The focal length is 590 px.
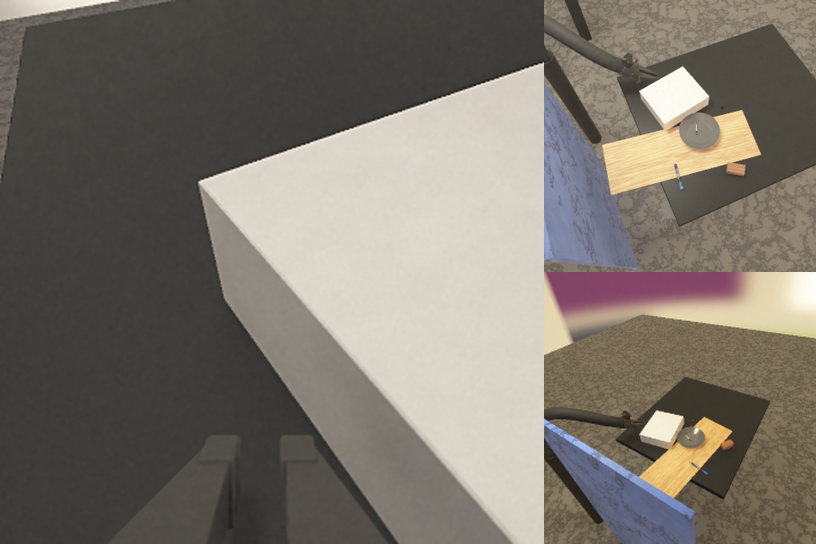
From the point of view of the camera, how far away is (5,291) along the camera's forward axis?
12.05 inches

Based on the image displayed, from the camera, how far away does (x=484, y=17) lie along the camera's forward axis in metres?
0.547

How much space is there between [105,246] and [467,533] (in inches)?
9.70

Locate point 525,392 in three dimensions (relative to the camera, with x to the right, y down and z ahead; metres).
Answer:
(0.062, 0.029, 0.142)

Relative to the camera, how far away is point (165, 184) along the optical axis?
37.1 cm

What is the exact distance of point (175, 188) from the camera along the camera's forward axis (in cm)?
36.6

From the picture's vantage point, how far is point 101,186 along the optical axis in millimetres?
378

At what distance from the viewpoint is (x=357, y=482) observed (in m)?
0.197

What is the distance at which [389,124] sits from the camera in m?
0.259

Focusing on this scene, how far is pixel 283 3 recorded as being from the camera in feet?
2.124

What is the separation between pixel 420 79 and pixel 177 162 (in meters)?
0.202

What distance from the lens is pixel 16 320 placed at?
287 millimetres

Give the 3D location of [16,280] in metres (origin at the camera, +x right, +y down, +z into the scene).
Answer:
(-0.132, 0.004, 0.312)

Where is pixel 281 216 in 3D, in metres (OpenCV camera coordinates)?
(0.004, -0.020, 0.213)
